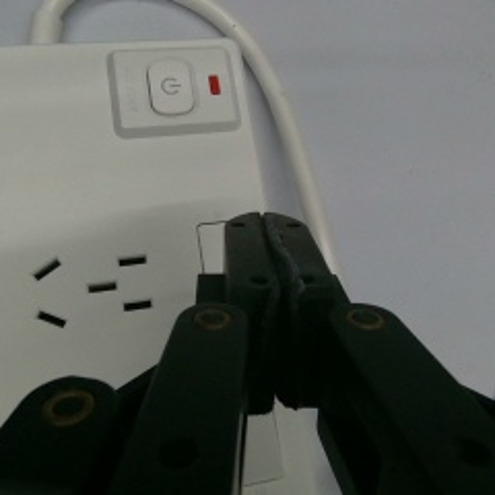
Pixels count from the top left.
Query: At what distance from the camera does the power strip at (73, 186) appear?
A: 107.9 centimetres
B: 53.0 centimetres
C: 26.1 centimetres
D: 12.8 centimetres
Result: D
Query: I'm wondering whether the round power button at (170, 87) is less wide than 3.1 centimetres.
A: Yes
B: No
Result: A
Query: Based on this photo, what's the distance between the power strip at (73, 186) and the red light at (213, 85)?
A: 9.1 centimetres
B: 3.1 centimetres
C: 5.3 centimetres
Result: C
